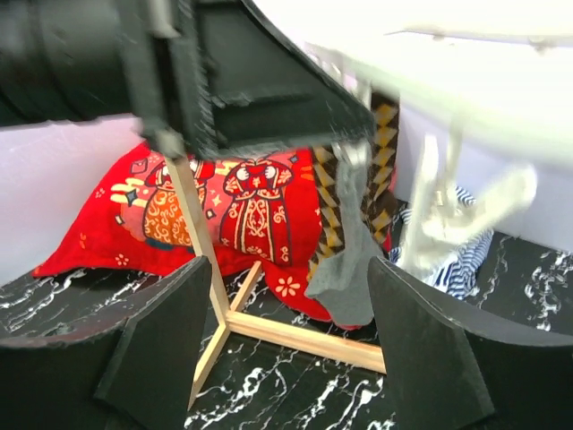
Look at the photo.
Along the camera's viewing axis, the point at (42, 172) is 29 in out.
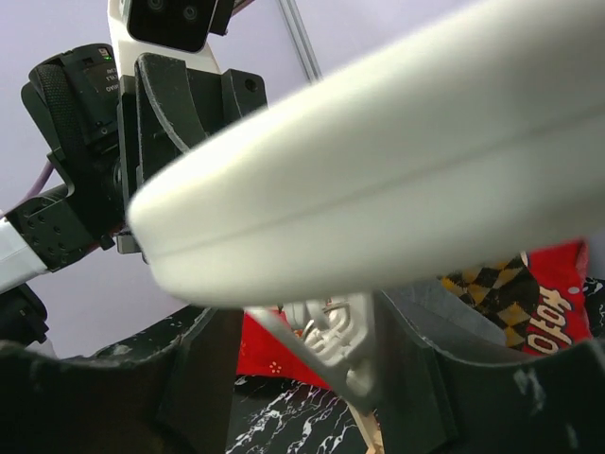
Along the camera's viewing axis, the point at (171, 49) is 8 in out.
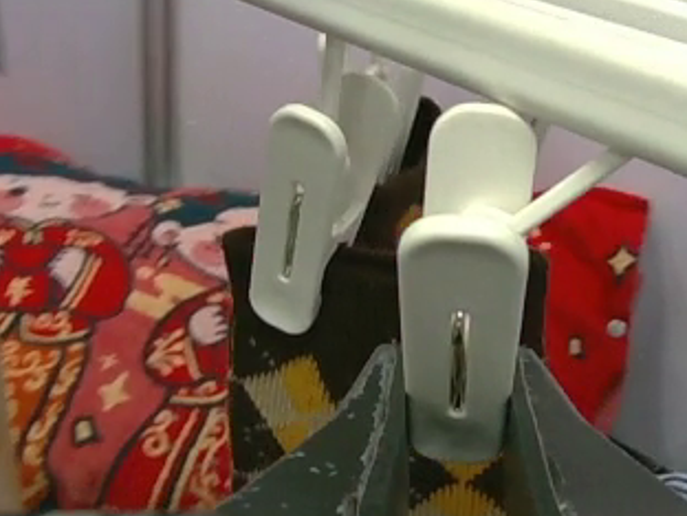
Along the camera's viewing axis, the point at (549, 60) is 4 in out.
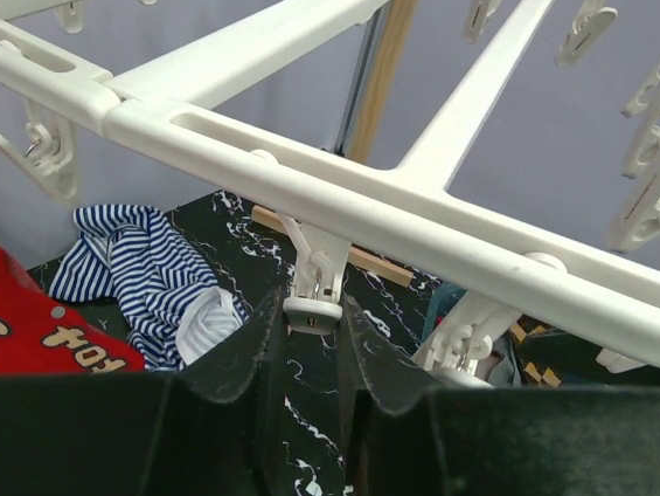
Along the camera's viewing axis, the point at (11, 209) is 21 in out.
